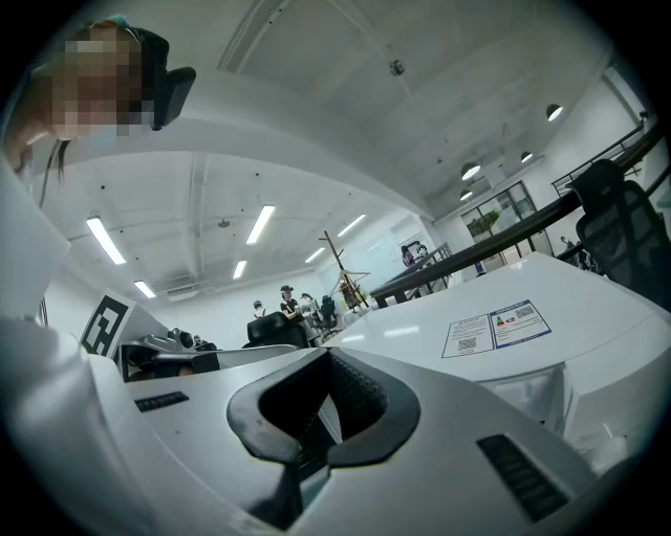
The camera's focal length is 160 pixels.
Input: Point 391,184 is how far from the camera?
Output: Maybe 231 cm.
Input: Are the camera and point 381,176 separated by more than 80 cm?
Output: Yes
Input: depth of point 223,171
Output: Its depth is about 206 cm.
Input: Let me know the depth of point 402,217.
Output: I'd say 462 cm.
Input: Depth reading at point 339,178?
Output: I'd say 156 cm.
Input: What's the range from the camera to point 314,217?
Output: Estimated at 428 cm.
Input: From the camera's point of view, is point 336,174 more than 110 cm away?
Output: Yes
Input: If you measured straight from point 314,217 to point 402,217 with a ruler, what would you get?
Output: Just about 272 cm.
